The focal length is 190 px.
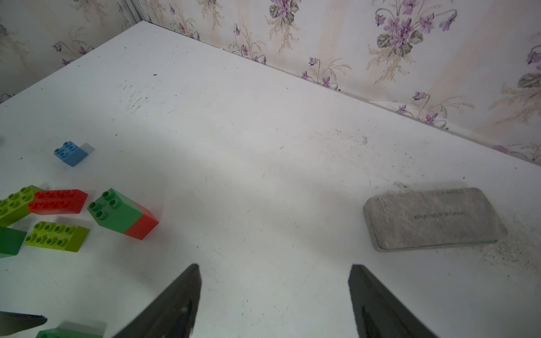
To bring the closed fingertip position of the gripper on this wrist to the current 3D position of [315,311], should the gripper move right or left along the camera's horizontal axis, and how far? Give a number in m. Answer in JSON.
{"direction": "right", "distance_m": 0.052}

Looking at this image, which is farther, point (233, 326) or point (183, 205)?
point (183, 205)

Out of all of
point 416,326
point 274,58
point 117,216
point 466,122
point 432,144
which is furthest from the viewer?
point 274,58

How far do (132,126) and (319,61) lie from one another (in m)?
0.431

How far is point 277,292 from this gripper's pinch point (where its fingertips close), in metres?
0.180

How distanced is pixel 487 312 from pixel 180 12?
0.852m

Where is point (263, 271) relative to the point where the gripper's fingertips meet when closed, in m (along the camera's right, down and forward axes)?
(-0.013, 0.080, 0.162)

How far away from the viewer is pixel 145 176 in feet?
1.097

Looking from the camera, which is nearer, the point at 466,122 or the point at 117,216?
the point at 117,216

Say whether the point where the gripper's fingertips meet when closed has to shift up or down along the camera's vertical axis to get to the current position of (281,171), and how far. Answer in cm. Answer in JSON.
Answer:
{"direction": "up", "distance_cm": 4.5}

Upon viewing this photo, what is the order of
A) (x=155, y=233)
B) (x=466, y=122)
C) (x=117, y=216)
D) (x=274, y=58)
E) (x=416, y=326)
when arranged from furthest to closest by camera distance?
(x=274, y=58) → (x=466, y=122) → (x=155, y=233) → (x=117, y=216) → (x=416, y=326)

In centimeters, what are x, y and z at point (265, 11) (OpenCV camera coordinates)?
(-1.8, -33.1, 43.1)

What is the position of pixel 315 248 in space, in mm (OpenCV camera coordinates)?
(61, 107, 270)

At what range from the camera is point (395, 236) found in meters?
0.245

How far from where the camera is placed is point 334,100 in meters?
0.416

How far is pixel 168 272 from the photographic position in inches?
10.26

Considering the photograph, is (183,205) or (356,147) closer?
(183,205)

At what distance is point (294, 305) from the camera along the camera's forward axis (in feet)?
0.782

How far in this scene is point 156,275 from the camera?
259 millimetres

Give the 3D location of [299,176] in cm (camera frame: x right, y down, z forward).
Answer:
(4.6, 1.3, 32.7)

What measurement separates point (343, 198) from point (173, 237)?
0.879 feet

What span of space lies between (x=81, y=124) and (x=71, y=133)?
0.024 metres

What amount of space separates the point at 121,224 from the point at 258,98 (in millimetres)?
325

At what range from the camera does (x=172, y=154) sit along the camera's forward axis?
0.356 meters

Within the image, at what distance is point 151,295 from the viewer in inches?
9.76

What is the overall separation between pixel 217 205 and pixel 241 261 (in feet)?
0.295

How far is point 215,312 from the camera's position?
23.7 centimetres
